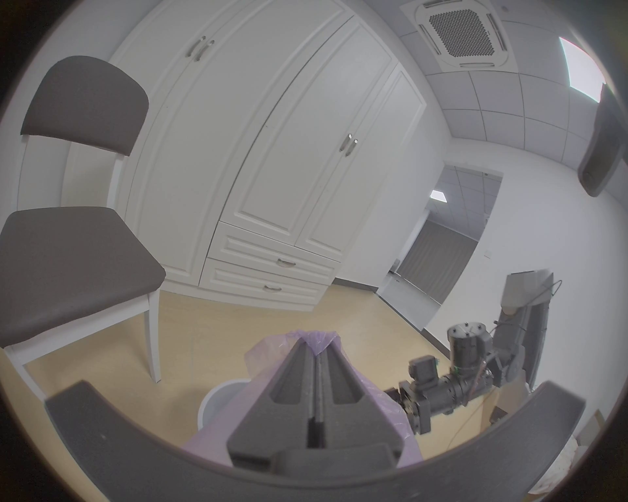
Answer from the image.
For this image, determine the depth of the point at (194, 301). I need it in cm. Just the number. 74.5
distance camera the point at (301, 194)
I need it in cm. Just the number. 79.0
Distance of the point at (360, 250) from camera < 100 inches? yes
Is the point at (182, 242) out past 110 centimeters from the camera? no
